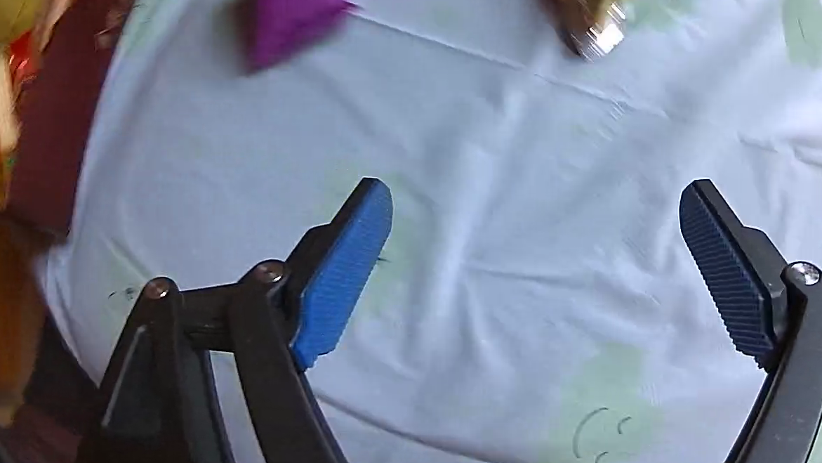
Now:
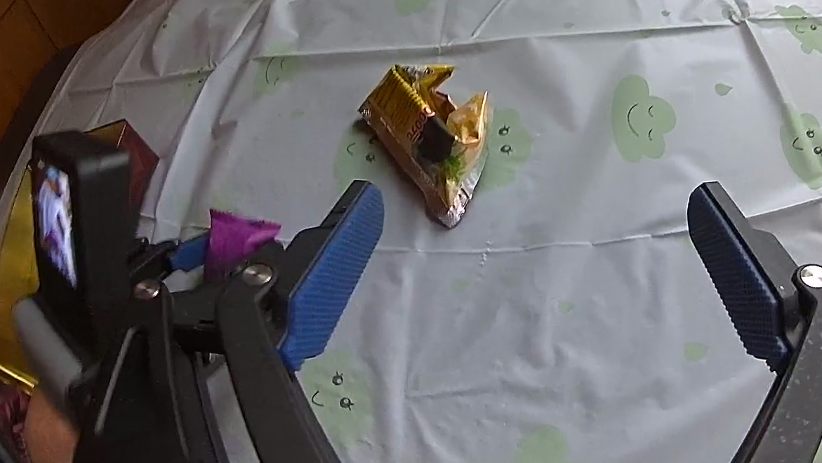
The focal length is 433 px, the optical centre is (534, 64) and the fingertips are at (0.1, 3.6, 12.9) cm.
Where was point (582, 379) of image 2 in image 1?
[686, 296]
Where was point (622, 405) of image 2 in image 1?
[716, 338]
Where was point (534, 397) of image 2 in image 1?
[627, 306]
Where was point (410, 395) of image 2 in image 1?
[470, 265]
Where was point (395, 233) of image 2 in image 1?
[509, 42]
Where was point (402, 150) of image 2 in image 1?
out of view
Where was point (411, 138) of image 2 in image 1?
out of view
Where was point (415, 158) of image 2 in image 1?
out of view
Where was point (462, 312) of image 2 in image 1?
[572, 171]
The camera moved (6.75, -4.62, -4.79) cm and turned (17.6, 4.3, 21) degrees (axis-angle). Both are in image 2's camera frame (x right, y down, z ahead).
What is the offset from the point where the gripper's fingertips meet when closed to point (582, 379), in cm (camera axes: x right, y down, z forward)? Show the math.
Match in image 1: (686, 296)
Lens distortion: too large to triangulate
Depth: about 17.5 cm
Right of the camera: about 2.4 cm
Down from the camera: about 15.8 cm
From the fingertips = (right, down, depth) - fingertips = (2.4, 15.8, 17.5) - (0.1, 3.6, 12.9) = (2.3, 12.2, 4.6) cm
Between the fingers? no
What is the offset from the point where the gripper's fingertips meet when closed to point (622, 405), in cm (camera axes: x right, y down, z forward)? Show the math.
Match in image 1: (716, 338)
Lens distortion: too large to triangulate
Depth: about 16.2 cm
Right of the camera: about 4.3 cm
Down from the camera: about 16.9 cm
From the fingertips = (right, down, depth) - fingertips = (4.3, 16.9, 16.2) - (0.1, 3.6, 12.9) = (4.2, 13.3, 3.3) cm
Between the fingers? no
